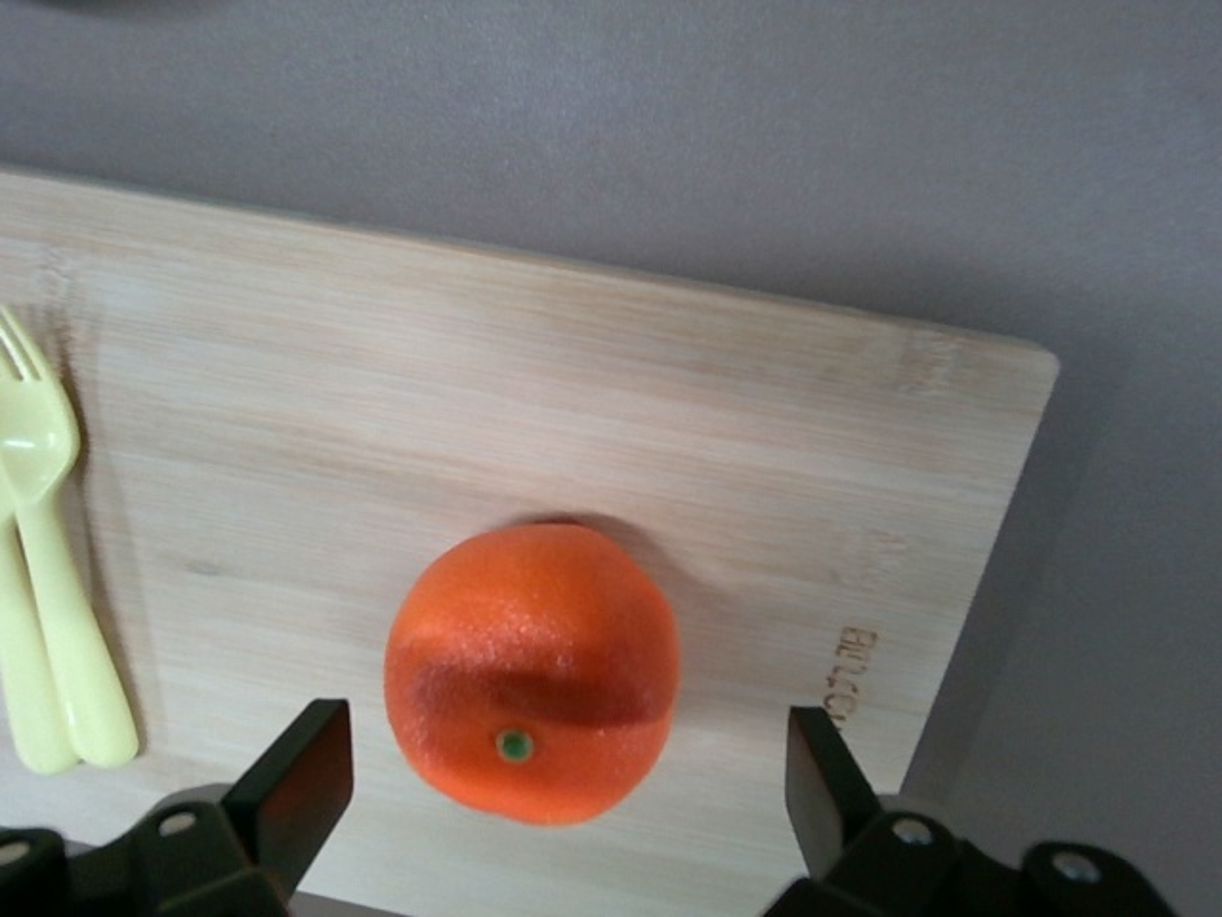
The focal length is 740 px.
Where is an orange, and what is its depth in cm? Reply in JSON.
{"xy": [531, 673], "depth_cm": 16.3}
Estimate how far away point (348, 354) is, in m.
0.20
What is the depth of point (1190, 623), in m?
0.21
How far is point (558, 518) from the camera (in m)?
0.21
